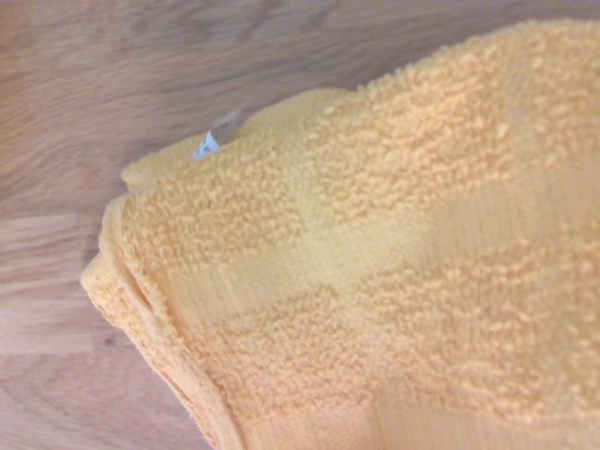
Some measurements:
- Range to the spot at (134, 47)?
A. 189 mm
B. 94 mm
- A
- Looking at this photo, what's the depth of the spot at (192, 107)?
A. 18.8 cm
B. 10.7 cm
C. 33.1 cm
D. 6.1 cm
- A
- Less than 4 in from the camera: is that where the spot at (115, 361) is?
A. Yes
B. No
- B
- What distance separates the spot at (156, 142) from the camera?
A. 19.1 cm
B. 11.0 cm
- A
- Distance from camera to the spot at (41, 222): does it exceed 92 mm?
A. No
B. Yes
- B
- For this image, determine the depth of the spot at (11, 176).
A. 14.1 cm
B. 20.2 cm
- B
